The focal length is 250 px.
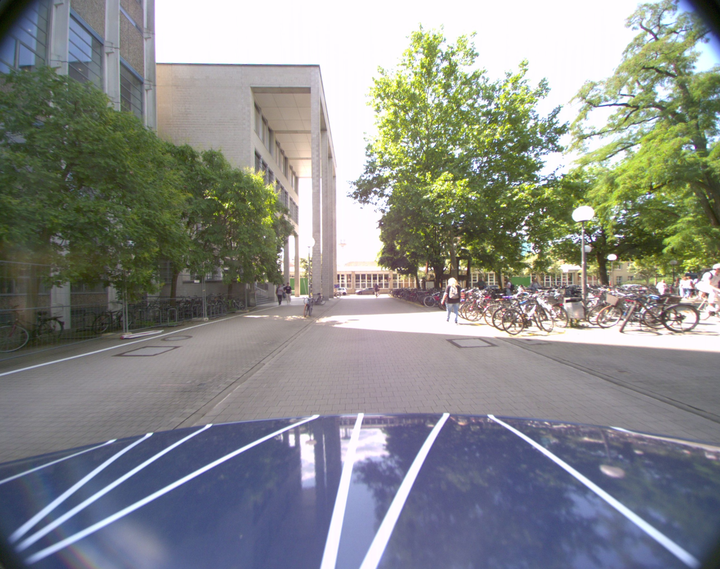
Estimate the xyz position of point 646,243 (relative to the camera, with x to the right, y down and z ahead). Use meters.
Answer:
(32.43, -4.97, 28.77)

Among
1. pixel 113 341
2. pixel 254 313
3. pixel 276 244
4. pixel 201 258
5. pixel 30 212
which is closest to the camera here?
pixel 30 212

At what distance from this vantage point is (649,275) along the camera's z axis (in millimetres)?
49059

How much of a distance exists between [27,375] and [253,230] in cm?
827

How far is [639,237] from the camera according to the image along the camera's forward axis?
2910 centimetres

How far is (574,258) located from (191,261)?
44.7 metres

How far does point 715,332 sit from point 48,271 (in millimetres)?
16050

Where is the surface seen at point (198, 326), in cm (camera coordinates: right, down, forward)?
(-671, 159, 1043)

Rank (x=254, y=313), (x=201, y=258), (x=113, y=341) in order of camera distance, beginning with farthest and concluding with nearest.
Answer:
(x=254, y=313) > (x=201, y=258) > (x=113, y=341)

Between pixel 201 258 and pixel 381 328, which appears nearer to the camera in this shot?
pixel 381 328

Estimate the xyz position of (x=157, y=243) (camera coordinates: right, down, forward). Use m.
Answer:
(-6.31, -1.36, 7.83)

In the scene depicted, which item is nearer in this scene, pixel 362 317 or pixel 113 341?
pixel 113 341

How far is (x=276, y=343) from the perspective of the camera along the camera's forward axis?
24.0 ft

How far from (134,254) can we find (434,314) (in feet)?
37.0

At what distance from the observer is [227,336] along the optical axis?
27.3ft

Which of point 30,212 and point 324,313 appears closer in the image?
point 30,212

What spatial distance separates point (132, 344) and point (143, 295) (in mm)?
1484

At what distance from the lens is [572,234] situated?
1162 inches

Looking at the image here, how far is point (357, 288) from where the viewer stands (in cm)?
5200

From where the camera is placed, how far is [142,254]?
7.18 meters

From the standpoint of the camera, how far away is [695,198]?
2031 cm

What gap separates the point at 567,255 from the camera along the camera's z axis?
35428mm

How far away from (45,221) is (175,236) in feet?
9.51
